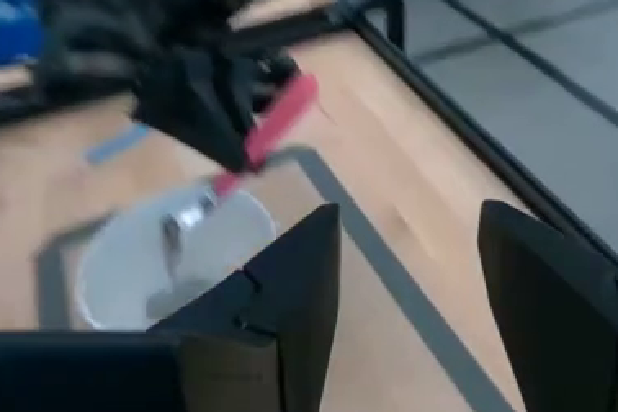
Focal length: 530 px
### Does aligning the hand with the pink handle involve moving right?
No.

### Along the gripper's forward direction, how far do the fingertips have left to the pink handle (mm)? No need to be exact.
Around 179 millimeters.

